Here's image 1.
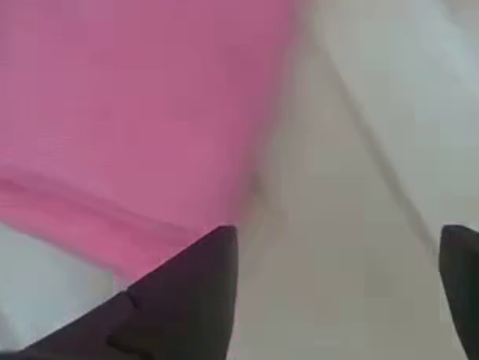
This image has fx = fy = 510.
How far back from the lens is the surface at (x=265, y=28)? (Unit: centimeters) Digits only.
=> 18.9
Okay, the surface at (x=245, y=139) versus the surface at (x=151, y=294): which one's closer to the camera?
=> surface at (x=151, y=294)
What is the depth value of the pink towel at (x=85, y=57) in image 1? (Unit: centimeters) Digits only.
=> 20.8
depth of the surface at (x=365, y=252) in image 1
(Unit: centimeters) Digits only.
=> 18.2
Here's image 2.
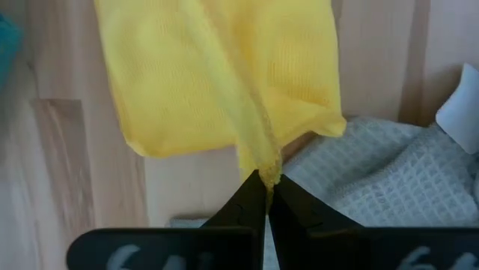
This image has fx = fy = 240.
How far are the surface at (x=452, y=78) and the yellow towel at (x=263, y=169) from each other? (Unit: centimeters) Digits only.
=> 14.6
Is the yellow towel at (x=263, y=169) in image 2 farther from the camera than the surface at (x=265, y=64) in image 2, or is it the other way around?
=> surface at (x=265, y=64) in image 2
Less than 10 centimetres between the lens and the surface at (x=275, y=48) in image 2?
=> nope
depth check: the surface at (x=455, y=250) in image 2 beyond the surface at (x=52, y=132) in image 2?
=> nope
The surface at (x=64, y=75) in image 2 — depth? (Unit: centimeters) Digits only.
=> 16.9
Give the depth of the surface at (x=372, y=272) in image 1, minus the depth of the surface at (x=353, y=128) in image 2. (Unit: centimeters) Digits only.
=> 3.2
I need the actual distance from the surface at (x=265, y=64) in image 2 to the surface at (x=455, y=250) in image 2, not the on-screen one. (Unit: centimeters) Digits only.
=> 12.3
